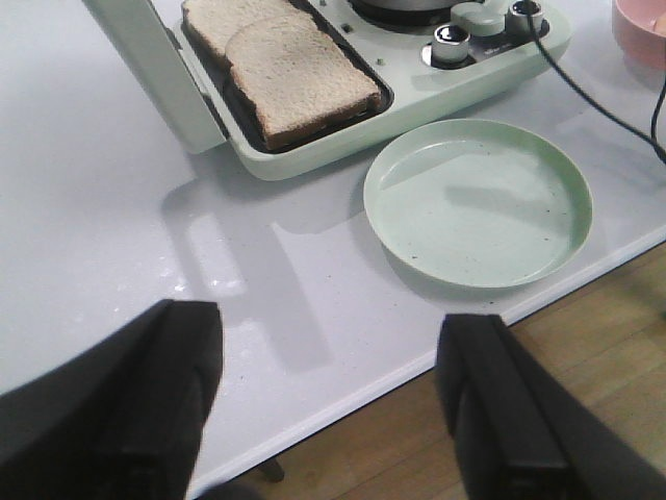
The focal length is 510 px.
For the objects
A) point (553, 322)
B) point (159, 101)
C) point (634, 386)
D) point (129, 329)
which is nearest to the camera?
point (129, 329)

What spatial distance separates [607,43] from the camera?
0.57m

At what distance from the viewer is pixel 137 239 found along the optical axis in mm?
456

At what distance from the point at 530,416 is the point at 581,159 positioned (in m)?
0.45

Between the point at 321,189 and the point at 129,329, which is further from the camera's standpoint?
the point at 321,189

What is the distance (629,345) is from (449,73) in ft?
3.18

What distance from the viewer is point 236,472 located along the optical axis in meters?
0.33

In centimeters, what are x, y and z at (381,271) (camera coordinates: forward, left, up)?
(41.5, -3.9, -3.6)

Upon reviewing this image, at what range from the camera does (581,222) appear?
413 millimetres

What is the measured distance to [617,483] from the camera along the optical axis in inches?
2.60

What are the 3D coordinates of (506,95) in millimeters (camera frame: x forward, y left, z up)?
(530, -178, 136)

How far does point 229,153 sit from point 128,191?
0.336 feet

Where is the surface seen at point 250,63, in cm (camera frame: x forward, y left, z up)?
(44.6, 7.3, 14.3)

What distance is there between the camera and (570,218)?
0.42 m

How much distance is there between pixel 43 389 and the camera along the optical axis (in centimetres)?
7.6

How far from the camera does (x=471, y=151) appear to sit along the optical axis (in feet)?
1.57

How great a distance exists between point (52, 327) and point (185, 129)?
0.20m

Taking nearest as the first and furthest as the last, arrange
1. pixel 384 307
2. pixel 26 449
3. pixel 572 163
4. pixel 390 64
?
pixel 26 449 → pixel 384 307 → pixel 572 163 → pixel 390 64

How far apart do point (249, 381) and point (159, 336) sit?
286mm

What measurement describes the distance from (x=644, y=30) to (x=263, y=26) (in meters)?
0.36

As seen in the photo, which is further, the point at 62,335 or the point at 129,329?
the point at 62,335

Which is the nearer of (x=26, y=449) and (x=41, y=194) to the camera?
(x=26, y=449)

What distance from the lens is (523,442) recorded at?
75 millimetres
